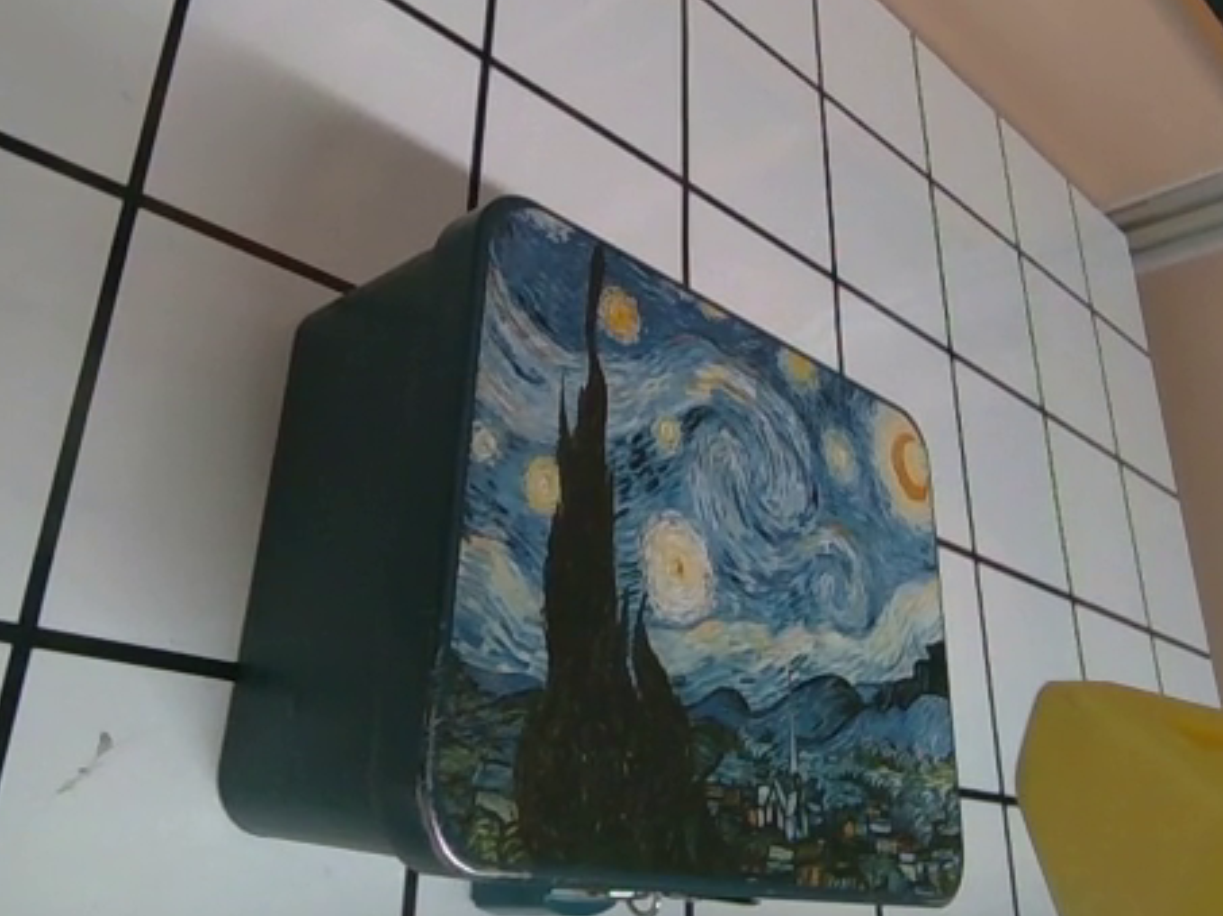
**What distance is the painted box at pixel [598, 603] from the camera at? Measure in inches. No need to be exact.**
Roughly 8 inches from the viewpoint.

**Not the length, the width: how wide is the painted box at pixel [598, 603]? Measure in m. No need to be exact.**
I'd estimate 0.13 metres.

